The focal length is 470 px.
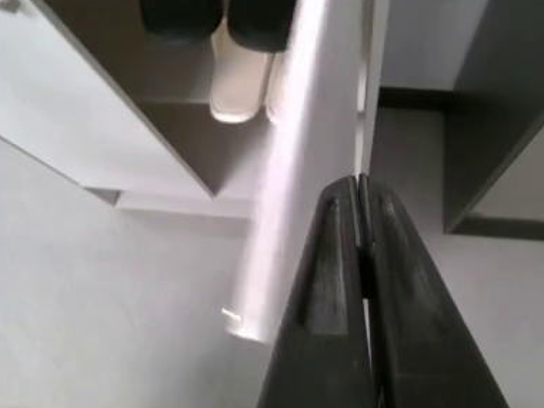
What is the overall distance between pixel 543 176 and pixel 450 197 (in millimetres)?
324

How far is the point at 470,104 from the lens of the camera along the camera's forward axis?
834mm

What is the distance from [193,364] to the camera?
1058 millimetres

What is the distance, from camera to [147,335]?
1.092 metres

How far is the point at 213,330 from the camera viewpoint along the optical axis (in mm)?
1072

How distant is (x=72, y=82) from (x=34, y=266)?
750 millimetres

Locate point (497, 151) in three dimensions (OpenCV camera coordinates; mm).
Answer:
(326, -76, 649)

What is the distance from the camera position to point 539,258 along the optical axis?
98.7 centimetres

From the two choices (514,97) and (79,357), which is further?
(79,357)

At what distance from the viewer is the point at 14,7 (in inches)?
17.48

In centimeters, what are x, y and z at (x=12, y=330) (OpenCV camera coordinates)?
(-59.2, 29.2, 114.8)

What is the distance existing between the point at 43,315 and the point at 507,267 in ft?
3.491

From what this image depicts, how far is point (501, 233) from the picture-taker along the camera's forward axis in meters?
0.965

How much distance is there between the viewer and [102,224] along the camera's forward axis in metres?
1.181

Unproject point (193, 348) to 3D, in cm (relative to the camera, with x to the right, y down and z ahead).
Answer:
(-17.1, 32.2, 106.7)

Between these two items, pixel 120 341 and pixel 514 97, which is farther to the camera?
pixel 120 341

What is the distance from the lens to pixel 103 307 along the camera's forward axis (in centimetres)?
112.7

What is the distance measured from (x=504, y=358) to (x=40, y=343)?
103.2 cm

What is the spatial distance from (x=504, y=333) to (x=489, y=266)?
0.148 m

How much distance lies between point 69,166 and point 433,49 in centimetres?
73.0
